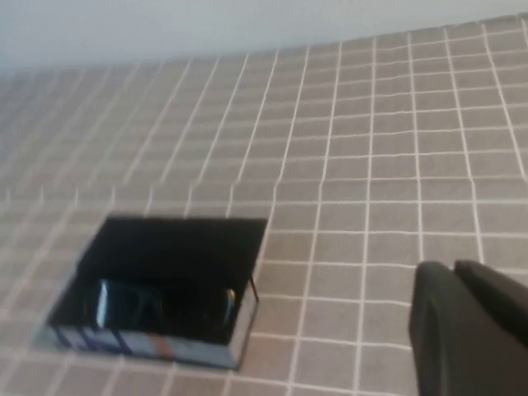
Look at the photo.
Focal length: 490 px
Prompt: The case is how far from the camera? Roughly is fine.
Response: Approx. 44cm

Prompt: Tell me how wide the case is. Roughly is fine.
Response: Approx. 17cm

